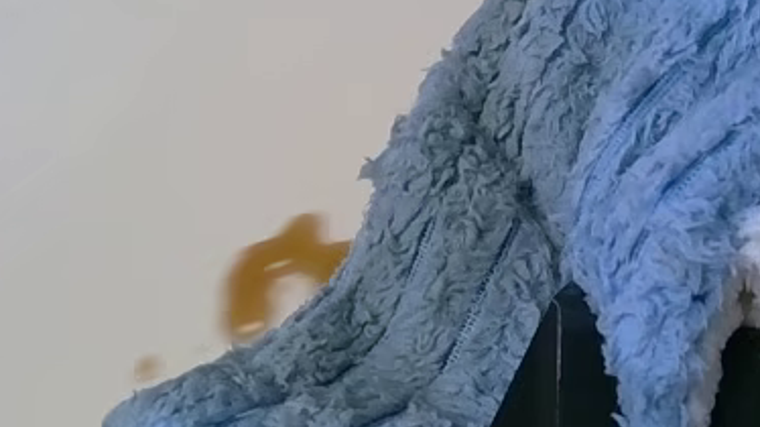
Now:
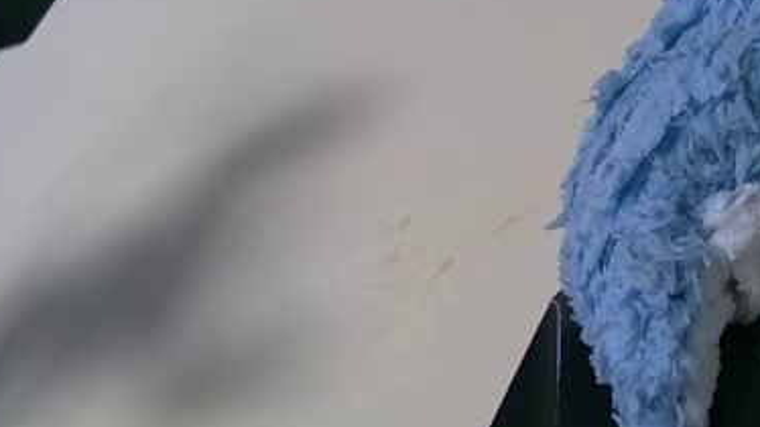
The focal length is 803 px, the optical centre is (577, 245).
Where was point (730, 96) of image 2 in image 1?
moved
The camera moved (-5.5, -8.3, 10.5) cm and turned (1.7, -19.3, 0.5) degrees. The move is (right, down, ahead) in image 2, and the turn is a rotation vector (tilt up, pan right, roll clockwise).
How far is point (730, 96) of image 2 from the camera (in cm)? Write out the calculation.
Match in image 1: it moved, so can't triangulate
Depth by eye ~ 9.1 cm
